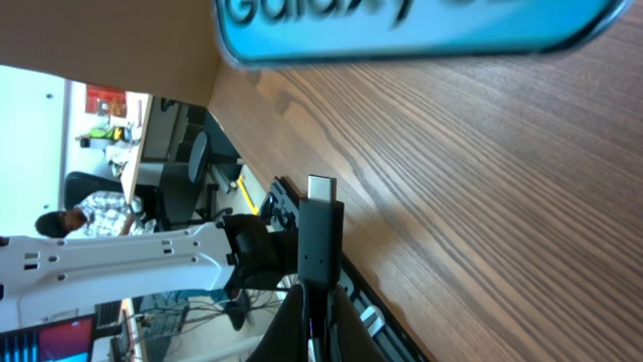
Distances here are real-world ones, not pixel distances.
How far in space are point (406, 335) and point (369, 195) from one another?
0.17 m

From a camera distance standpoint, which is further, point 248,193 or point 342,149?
point 248,193

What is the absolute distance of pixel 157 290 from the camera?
1.039 feet

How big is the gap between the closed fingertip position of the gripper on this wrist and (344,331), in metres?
0.03

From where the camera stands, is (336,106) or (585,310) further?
(336,106)

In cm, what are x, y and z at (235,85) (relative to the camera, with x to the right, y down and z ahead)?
(-18.6, -21.2, 73.3)

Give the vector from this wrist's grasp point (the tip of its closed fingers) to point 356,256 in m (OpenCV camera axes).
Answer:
(0.052, 0.070, 0.348)

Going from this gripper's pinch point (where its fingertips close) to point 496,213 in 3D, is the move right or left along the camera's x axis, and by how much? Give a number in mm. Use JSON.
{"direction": "right", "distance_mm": 170}

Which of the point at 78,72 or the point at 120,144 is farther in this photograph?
the point at 120,144

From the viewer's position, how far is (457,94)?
1.111 feet

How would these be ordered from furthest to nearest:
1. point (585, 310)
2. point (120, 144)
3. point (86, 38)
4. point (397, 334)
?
1. point (120, 144)
2. point (86, 38)
3. point (397, 334)
4. point (585, 310)

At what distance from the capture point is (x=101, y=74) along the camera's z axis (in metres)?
0.70

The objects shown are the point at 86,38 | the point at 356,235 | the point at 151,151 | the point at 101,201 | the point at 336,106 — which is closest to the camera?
the point at 356,235

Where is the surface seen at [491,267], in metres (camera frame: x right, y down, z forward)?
(0.166, 0.084, 0.310)

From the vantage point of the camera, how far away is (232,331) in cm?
225.2

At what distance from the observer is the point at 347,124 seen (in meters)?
0.46

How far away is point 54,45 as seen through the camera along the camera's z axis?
627mm

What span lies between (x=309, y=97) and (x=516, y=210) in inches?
13.52

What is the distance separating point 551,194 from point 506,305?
10.8 cm

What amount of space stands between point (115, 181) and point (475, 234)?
245.9cm

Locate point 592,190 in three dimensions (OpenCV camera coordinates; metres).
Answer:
(0.216, 0.008, 0.254)

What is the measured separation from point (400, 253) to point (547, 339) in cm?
15.7

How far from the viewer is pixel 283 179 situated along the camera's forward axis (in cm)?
57.2

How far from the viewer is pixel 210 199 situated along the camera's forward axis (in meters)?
2.75

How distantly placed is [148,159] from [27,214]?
0.86 m

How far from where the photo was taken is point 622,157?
0.24 meters

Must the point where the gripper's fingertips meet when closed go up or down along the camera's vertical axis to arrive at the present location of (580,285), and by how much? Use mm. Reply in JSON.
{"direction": "down", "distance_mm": 49}
